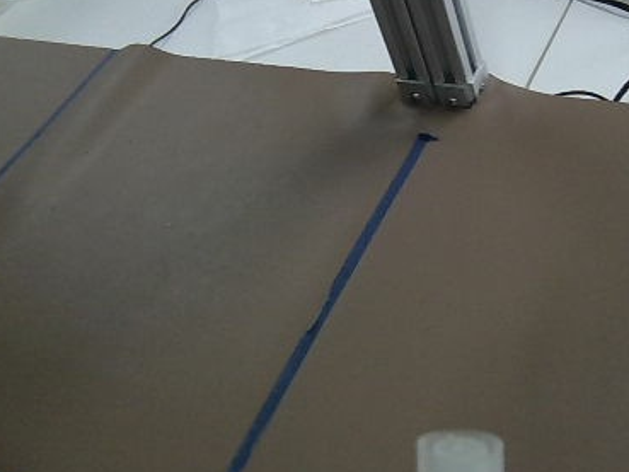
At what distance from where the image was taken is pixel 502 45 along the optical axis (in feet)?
2.60

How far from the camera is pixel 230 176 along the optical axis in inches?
25.55

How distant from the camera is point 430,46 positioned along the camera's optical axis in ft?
1.84

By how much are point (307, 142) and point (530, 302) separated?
0.25 metres

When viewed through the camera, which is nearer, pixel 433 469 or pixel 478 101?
pixel 433 469

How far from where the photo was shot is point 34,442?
0.55 m

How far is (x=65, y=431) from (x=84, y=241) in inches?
6.86

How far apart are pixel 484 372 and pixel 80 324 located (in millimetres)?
308

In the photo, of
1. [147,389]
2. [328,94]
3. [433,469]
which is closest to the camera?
[433,469]

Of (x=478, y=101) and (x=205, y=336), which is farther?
(x=478, y=101)

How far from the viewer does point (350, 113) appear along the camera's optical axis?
64.6 centimetres

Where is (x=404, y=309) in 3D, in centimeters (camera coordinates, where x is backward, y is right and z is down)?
(-50.4, 5.8, 4.7)

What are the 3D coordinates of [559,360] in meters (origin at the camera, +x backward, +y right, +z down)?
(-0.443, 0.140, 0.071)

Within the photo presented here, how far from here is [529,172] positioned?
0.54 m

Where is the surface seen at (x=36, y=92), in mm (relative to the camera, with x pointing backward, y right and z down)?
(-847, -289, -150)

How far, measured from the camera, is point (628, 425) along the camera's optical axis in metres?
0.41

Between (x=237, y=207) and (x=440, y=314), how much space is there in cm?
20.4

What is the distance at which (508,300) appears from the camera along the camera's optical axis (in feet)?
1.57

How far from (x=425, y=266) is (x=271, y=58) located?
18.80 inches

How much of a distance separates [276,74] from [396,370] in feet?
1.12

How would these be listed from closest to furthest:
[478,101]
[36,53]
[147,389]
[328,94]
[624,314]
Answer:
1. [624,314]
2. [147,389]
3. [478,101]
4. [328,94]
5. [36,53]

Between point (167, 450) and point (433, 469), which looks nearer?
point (433, 469)

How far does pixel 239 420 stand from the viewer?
49.9 cm
